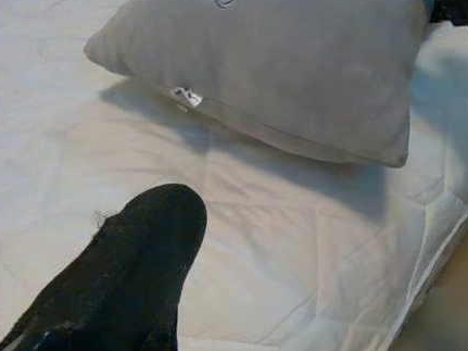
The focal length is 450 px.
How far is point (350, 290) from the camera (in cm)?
35.0
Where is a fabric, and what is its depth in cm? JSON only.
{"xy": [318, 255], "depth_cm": 35.1}
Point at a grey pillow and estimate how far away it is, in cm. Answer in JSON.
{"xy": [268, 23], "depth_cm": 31.8}
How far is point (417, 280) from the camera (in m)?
0.399
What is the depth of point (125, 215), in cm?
8.2
